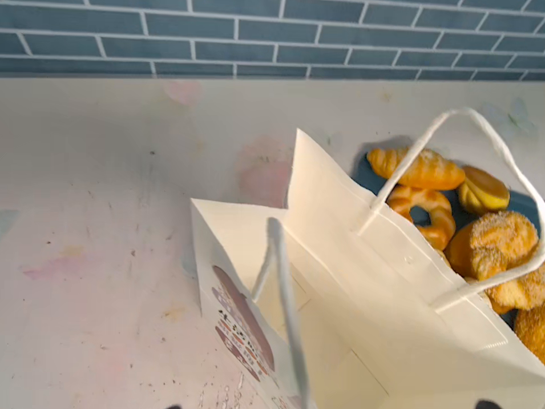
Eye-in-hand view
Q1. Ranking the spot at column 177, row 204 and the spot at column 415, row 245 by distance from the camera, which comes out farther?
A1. The spot at column 177, row 204

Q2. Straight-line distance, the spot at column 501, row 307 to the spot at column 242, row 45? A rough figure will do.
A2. ~51 cm

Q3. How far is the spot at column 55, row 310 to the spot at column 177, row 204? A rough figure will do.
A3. ~17 cm

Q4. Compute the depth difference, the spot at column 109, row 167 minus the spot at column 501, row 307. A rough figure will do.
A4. ~8 cm

